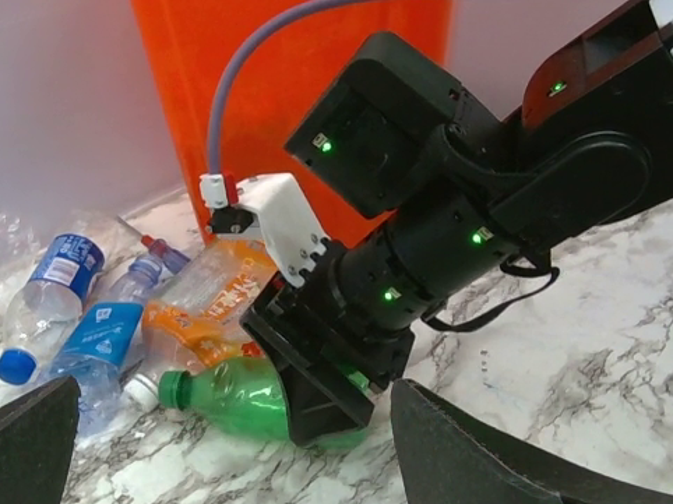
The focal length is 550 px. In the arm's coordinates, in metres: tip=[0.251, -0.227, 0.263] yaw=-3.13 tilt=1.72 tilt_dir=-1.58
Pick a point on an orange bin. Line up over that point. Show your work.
Orange bin: at (193, 21)
Going straight down, the gripper lands: below the image
Error right in the image ≈ -0.042 m
Error up in the image ≈ 0.373 m
Image right, in the arm's axes = (cos(yaw), sin(yaw)) = (cos(-3.13), sin(-3.13)) = (-1.000, -0.012)
Image up, in the arm's axes = (-sin(yaw), cos(yaw)) = (0.012, -1.000)
Move = error right · image right + error up · image up = -0.042 · (-1.000, -0.012) + 0.373 · (0.012, -1.000) = (0.046, -0.372) m
New position = tip + move = (0.251, -0.227) + (0.046, -0.372) = (0.297, -0.599) m
Length of the move = √(0.046² + (-0.372)²) = 0.375 m
Already lined up (within 0.02 m)? 0.375 ≥ 0.02, so no
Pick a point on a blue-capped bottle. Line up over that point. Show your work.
Blue-capped bottle: at (45, 312)
Going straight down, the gripper lands: below the image
Error right in the image ≈ -0.225 m
Error up in the image ≈ 0.303 m
Image right, in the arm's axes = (cos(yaw), sin(yaw)) = (cos(-3.13), sin(-3.13)) = (-1.000, -0.012)
Image up, in the arm's axes = (-sin(yaw), cos(yaw)) = (0.012, -1.000)
Move = error right · image right + error up · image up = -0.225 · (-1.000, -0.012) + 0.303 · (0.012, -1.000) = (0.229, -0.300) m
New position = tip + move = (0.251, -0.227) + (0.229, -0.300) = (0.480, -0.527) m
Length of the move = √(0.229² + (-0.300)²) = 0.377 m
Already lined up (within 0.02 m)? 0.377 ≥ 0.02, so no
